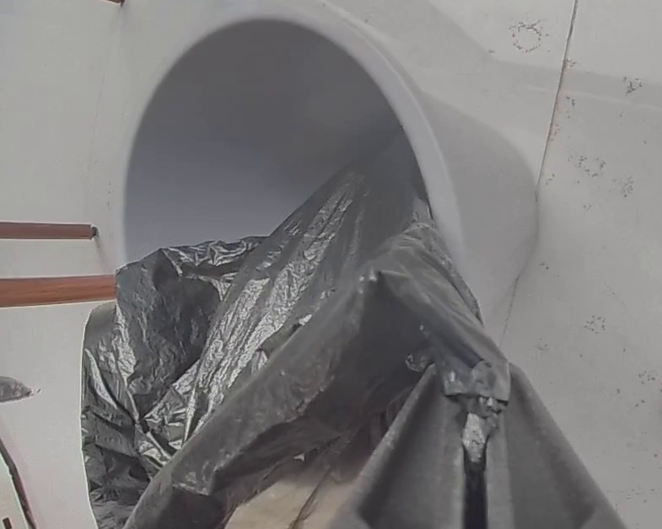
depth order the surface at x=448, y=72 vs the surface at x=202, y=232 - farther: the surface at x=448, y=72
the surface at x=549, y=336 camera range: 354 mm
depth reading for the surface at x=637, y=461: 326 mm
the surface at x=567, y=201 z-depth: 322 mm
